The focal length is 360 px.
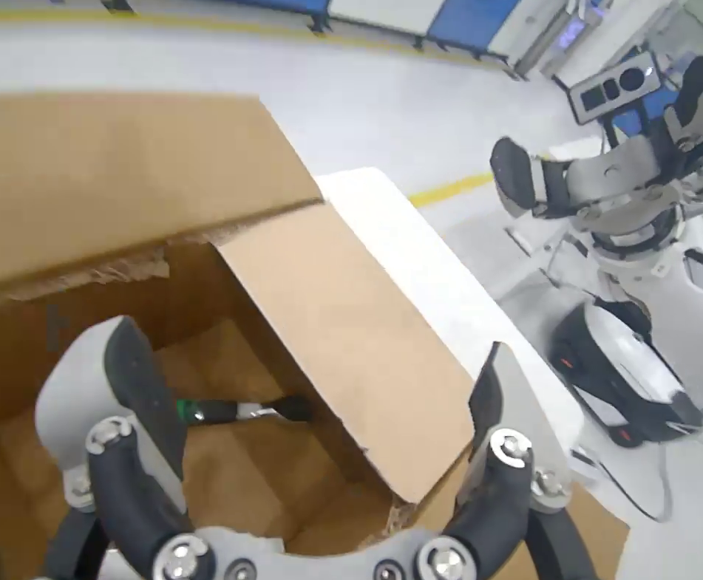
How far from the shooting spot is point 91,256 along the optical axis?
0.192 meters

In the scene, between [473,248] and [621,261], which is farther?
[473,248]

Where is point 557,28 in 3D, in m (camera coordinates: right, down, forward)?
(2.525, -3.221, 4.645)

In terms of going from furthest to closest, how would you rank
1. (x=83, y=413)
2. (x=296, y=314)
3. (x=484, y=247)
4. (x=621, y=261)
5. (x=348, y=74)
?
(x=348, y=74)
(x=484, y=247)
(x=621, y=261)
(x=296, y=314)
(x=83, y=413)

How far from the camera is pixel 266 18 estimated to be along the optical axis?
97.08 inches

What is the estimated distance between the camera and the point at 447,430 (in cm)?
25.0

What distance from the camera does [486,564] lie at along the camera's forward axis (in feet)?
0.191

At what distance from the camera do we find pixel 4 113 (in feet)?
0.638

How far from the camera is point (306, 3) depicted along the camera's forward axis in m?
2.545

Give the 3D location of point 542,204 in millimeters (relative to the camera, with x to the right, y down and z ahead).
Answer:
(143, -64, 285)

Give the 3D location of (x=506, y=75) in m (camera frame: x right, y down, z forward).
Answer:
(1.887, -2.623, 4.672)

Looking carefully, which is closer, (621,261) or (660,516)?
(621,261)

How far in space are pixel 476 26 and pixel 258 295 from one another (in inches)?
187.14

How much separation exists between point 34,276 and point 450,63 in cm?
449.1

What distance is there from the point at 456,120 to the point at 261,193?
10.722ft

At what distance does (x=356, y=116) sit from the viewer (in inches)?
93.78

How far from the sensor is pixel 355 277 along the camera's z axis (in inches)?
11.74

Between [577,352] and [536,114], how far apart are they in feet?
12.027

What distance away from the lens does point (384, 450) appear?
222 mm

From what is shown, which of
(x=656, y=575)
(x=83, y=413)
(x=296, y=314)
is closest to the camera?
(x=83, y=413)

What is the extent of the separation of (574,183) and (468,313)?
351 mm

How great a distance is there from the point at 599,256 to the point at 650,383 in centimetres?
159.2

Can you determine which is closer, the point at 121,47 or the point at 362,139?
the point at 121,47
